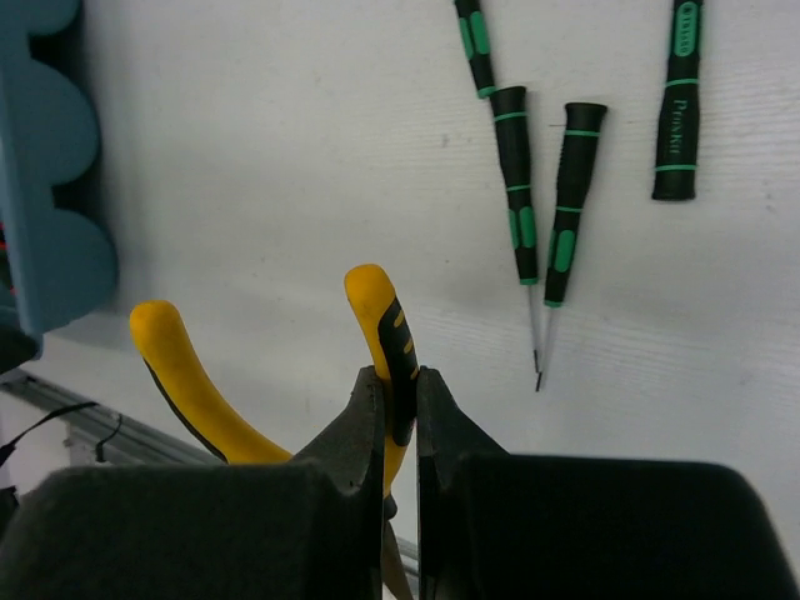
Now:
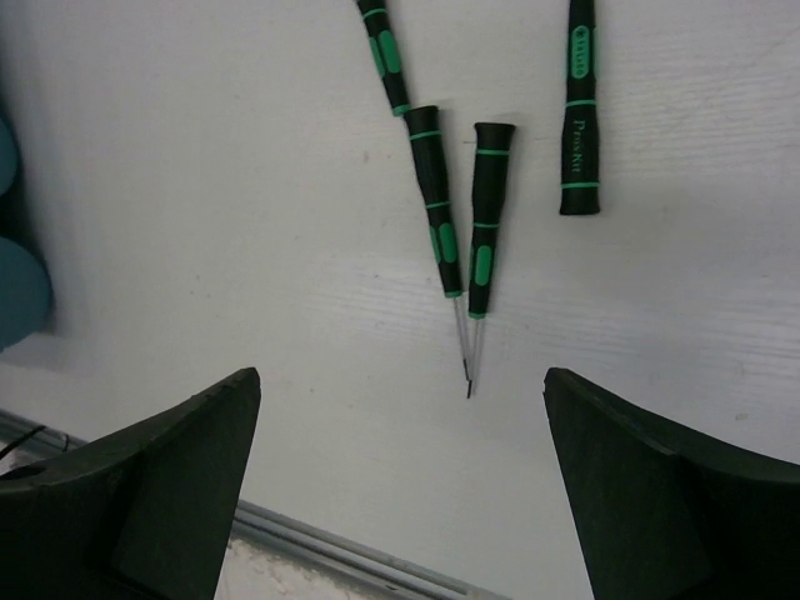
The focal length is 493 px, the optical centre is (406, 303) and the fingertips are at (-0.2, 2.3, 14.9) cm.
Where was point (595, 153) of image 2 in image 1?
[695, 135]
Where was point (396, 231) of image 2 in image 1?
[471, 216]
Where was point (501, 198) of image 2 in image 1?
[588, 181]
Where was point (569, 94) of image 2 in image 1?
[670, 73]
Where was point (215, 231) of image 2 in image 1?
[283, 214]
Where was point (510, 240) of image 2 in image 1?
[593, 227]
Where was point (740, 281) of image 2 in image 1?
out of view
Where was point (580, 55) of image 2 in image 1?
[685, 32]
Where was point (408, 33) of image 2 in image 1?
[499, 16]
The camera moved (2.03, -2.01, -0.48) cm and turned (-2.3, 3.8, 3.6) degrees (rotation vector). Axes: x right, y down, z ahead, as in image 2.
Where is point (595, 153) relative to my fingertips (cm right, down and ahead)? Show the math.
In image 1: (695, 135)
Lens distortion: small
With the camera's turn undone = (695, 135) rotated by (2.3, -3.8, -3.6) degrees = (645, 102)
Shift in y = 102 - 153 = -51 px
Pixels from centre = 102 - 303 = -201 px
Depth = (focal length * move down - pixels from centre * move ahead) / shift = (493 * (-2.01) - (-201) * (-0.48)) / (-51) = (-990.93 - 96.48) / (-51) = -1087.41 / (-51) = 21.3 cm
Right of the camera = (x - centre x) * depth / focal length = (595 - 406) * 21.3 / 493 = 8.2 cm
Down from the camera = (y - centre y) * depth / focal length = (153 - 303) * 21.3 / 493 = -6.5 cm
Offset = (right, down, depth) - fingertips = (8.2, -6.5, 21.3) - (-0.2, 2.3, 14.9) = (8.4, -8.8, 6.4) cm
Between the fingers? no
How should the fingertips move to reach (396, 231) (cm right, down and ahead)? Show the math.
In image 1: (471, 216)
Lens distortion: small
With the camera's turn undone = (471, 216) rotated by (2.3, -3.8, -3.6) degrees = (432, 193)
Shift in y = 193 - 231 = -38 px
Pixels from centre = 193 - 303 = -110 px
Depth = (focal length * move down - pixels from centre * move ahead) / shift = (493 * (-2.01) - (-110) * (-0.48)) / (-38) = (-990.93 - 52.8) / (-38) = -1043.73 / (-38) = 27.5 cm
Right of the camera = (x - centre x) * depth / focal length = (396 - 406) * 27.5 / 493 = -0.6 cm
Down from the camera = (y - centre y) * depth / focal length = (231 - 303) * 27.5 / 493 = -4.0 cm
Offset = (right, down, depth) - fingertips = (-0.6, -4.0, 27.5) - (-0.2, 2.3, 14.9) = (-0.4, -6.3, 12.6) cm
Between the fingers? no
